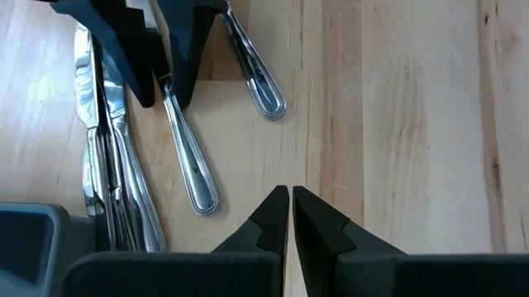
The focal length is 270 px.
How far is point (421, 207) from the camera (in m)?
0.178
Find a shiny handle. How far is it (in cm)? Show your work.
Pixel: (201, 188)
Endpoints: (166, 86), (209, 213)
Span in pixels = √((209 − 166)² + (213 − 86)²) = 134 px
True span ≈ 10.4 cm
Distance from the camera = focal length × true span / span in pixels = 270 × 10.4 / 134 = 21.0 cm
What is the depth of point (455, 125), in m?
0.186
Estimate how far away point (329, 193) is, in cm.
18.6
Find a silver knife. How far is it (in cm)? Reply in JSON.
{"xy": [85, 54], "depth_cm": 22.2}
